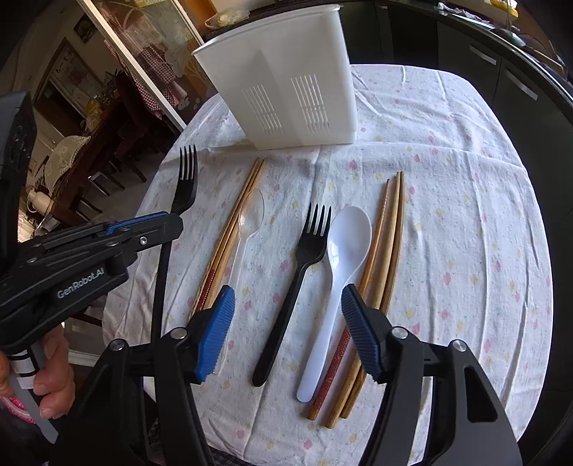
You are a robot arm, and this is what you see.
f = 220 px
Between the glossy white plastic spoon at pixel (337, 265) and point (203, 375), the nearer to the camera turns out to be point (203, 375).
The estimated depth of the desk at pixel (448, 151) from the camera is 185 mm.
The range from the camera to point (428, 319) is 138 mm.
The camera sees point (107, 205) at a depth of 2004 mm.
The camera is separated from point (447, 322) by 130 mm.
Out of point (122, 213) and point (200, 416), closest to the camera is point (200, 416).
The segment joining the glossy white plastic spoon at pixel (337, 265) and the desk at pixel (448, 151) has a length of 186 mm.
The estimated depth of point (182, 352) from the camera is 66 mm.
